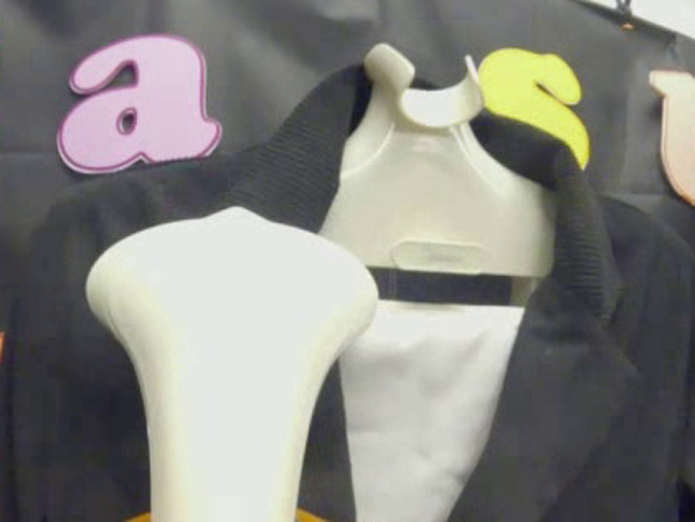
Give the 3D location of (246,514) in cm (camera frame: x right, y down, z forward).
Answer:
(-1.9, 6.2, 10.0)

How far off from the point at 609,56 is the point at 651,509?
2.689 feet

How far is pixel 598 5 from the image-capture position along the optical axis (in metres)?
0.766

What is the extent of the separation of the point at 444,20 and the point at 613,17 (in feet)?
1.234

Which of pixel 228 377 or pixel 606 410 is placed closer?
pixel 228 377

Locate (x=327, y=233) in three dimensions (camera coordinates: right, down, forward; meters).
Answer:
(-0.008, -0.014, 0.232)

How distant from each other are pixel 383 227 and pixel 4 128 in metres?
0.585

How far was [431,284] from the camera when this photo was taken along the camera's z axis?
0.232 meters

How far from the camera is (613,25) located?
0.769 metres

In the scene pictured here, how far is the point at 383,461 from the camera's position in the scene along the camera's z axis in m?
0.207

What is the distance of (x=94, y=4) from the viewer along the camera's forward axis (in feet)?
1.958

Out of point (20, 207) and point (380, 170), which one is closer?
point (380, 170)

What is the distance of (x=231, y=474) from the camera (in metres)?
0.104

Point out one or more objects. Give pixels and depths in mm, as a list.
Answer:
- dark jacket (83, 397): 195 mm
- garment steamer (223, 496): 101 mm
- white inner panel (421, 413): 212 mm
- pale mannequin form (430, 199): 242 mm

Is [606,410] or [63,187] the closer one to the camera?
[606,410]

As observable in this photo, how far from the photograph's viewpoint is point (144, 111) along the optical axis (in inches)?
22.79

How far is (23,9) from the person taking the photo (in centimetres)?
58.2

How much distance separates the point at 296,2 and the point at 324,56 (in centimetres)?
10.5
